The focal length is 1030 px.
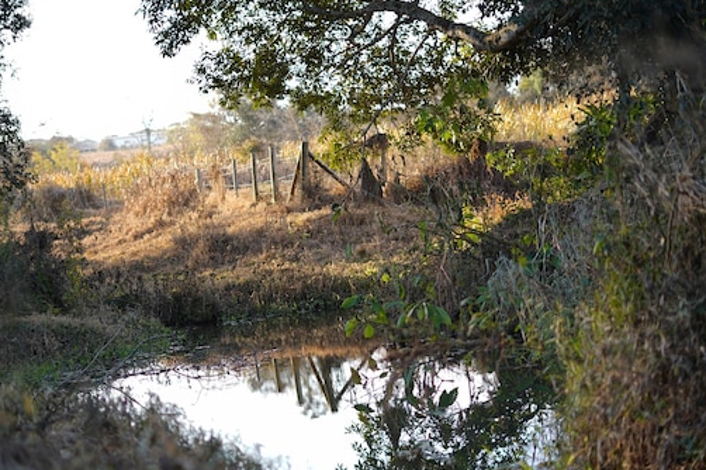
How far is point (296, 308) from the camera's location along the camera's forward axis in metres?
14.6

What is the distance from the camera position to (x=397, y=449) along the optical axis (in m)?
7.56

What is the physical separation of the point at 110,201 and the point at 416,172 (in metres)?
9.82

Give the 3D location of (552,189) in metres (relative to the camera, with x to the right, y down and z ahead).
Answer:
(2.14, -0.49, 11.11)

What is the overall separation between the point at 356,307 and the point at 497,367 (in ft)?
27.0

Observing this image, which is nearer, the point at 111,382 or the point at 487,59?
the point at 111,382

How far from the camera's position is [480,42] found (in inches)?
445

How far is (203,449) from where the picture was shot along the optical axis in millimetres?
3802

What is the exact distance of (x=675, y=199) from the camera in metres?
4.65

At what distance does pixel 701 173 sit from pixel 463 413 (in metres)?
4.17

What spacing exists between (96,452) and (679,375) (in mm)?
2584

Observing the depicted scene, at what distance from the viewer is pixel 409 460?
728 cm

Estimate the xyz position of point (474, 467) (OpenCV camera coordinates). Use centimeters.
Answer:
(82, 156, 691)

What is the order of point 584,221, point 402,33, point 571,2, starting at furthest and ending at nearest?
point 402,33 → point 571,2 → point 584,221

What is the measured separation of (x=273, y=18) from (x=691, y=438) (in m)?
9.29

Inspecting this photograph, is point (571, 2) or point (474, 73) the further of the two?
point (474, 73)

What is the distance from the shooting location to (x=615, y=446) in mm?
4930

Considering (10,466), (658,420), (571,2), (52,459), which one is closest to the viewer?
(10,466)

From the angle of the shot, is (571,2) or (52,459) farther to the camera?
(571,2)

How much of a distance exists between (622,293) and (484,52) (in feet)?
24.2

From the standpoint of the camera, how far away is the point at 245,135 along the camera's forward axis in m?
47.2

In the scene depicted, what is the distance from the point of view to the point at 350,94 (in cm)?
1354

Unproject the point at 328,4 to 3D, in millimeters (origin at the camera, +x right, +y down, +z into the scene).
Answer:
(-310, -2886, 12893)
